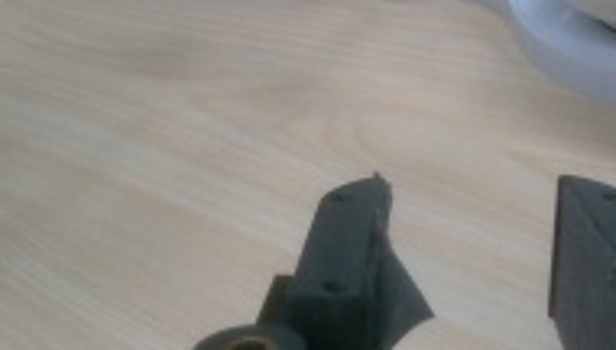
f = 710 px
Q1. How far away does point 591,228 sit from the point where this was shot? No need to be exact.
A1. 8 cm

Q2. What's the distance from my viewpoint to point 154,338? No need to be exact.
A2. 23 cm

Q3. Compared with point 218,128, is point 439,212 closer to the camera? Answer yes or no.
A3. Yes

